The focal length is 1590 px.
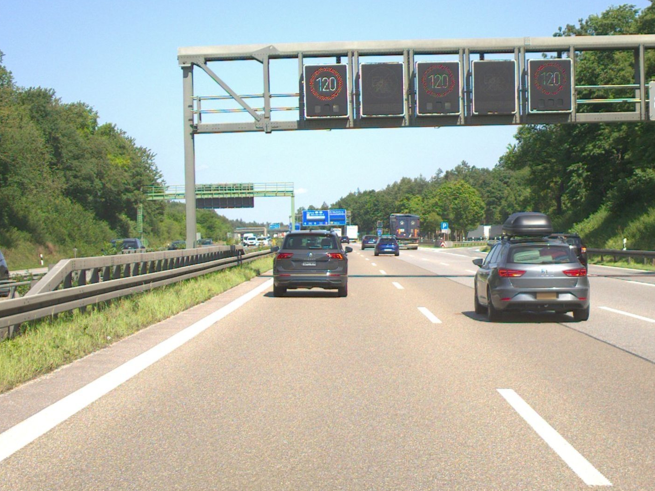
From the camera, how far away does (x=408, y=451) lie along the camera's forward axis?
11.1m

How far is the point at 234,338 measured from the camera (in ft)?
74.9

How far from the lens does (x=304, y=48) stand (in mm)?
54606

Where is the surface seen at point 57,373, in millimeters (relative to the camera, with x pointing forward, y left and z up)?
(16928, 2864, -1344)

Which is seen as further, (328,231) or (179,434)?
(328,231)

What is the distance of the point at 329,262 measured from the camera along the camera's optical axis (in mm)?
36465

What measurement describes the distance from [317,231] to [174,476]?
2689cm

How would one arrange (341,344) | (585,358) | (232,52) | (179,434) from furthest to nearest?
(232,52) → (341,344) → (585,358) → (179,434)

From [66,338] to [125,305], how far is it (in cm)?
604

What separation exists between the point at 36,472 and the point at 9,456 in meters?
0.82

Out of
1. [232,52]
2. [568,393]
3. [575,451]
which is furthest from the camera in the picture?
[232,52]

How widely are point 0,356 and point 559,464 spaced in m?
7.35

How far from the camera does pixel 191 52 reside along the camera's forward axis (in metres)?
54.3

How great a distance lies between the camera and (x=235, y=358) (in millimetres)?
18982

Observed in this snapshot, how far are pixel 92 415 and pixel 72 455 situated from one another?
2375 millimetres

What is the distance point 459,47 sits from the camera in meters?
54.6

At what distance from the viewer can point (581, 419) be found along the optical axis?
1294 centimetres

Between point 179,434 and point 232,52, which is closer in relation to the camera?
point 179,434

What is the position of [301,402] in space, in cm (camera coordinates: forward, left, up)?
(1419, 24, -139)

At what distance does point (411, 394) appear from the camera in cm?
1499

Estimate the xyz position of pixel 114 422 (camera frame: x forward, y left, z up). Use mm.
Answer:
(12771, 1709, -1406)

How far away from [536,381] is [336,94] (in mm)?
38477
